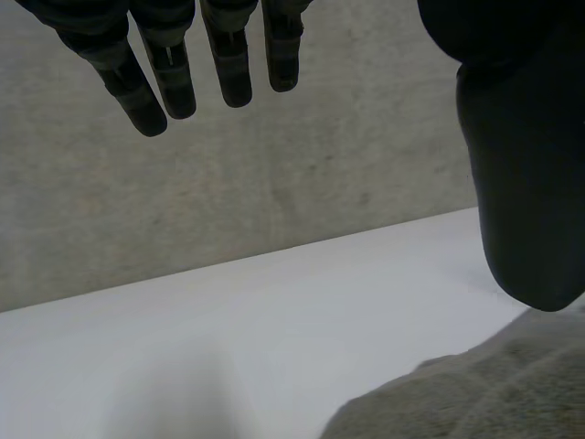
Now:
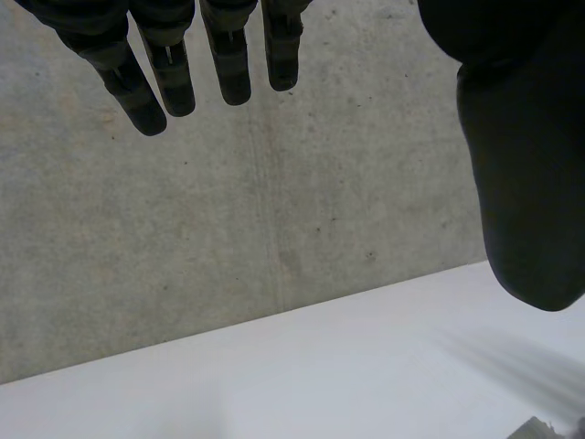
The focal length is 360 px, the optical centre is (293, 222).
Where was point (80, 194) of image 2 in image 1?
[64, 118]
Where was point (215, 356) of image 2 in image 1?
[208, 286]
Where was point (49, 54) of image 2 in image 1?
out of view
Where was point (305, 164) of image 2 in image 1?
[301, 98]
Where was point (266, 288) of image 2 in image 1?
[259, 226]
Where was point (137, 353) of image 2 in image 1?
[128, 287]
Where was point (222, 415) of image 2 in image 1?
[218, 330]
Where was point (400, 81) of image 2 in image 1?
[400, 16]
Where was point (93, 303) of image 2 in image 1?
[81, 234]
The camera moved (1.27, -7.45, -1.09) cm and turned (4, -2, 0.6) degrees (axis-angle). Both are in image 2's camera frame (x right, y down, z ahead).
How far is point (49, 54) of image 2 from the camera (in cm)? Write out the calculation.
Match in image 1: out of view, so can't triangulate
Estimated depth ≈ 56.4 cm
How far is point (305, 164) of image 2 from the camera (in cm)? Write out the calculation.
Match in image 1: (301, 98)
Lens distortion: small
Corrected for the turn = (301, 98) rotated by (-4, 2, -0.6) degrees = (312, 125)
Shift in y = 125 − 164 = -39 px
Pixels from centre = 125 − 222 = -97 px
Depth = (focal length × move down − pixels from centre × move ahead) / shift = (360 × (-7.45) − (-97) × (-1.09)) / (-39) = (-2682 − 105.73) / (-39) = -2787.73 / (-39) = 71.5 cm
